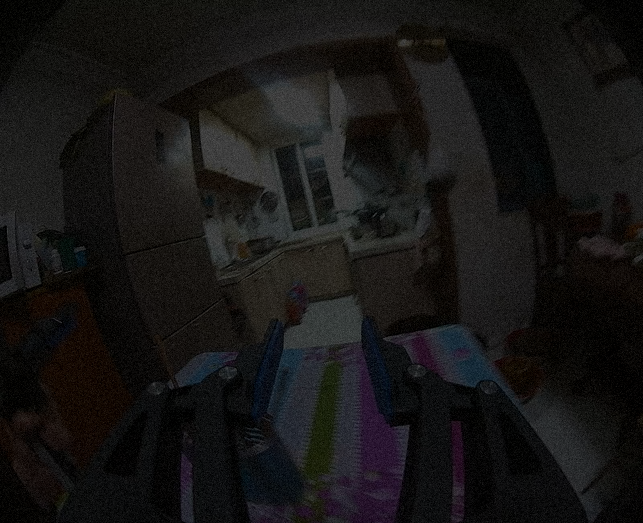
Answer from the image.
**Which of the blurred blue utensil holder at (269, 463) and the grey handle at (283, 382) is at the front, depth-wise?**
the blurred blue utensil holder

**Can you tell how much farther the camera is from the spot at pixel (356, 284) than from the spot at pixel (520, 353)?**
72.1 centimetres

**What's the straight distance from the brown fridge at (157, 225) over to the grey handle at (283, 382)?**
80.5 centimetres

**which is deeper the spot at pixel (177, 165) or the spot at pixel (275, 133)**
the spot at pixel (275, 133)

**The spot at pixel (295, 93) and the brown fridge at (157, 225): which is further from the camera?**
the spot at pixel (295, 93)

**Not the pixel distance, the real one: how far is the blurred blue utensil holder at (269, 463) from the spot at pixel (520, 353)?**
155.2 centimetres

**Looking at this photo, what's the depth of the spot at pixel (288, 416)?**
38.3 centimetres

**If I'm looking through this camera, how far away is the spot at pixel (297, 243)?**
310.1 centimetres

